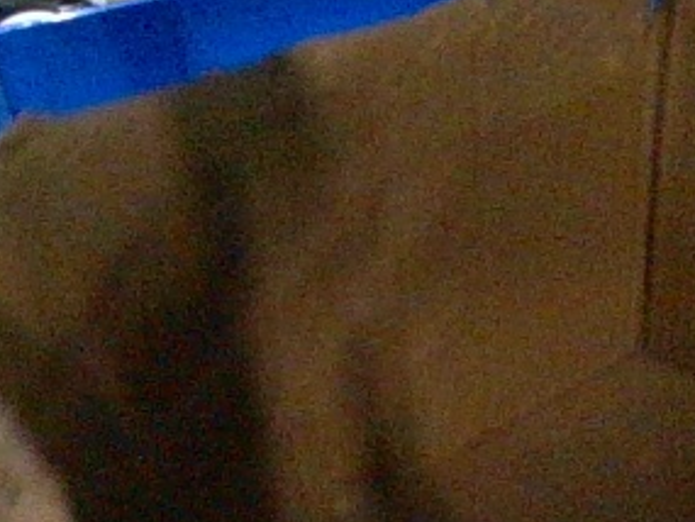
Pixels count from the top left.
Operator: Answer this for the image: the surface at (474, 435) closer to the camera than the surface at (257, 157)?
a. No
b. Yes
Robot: a
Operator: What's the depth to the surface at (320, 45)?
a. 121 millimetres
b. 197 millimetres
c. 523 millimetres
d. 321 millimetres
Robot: d
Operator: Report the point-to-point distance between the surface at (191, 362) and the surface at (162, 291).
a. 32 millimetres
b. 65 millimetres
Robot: a
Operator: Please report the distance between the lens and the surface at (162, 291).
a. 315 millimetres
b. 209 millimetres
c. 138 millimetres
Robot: a
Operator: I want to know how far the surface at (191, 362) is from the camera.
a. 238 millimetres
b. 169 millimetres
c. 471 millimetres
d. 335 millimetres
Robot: d
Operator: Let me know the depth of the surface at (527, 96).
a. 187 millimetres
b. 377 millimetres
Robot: b
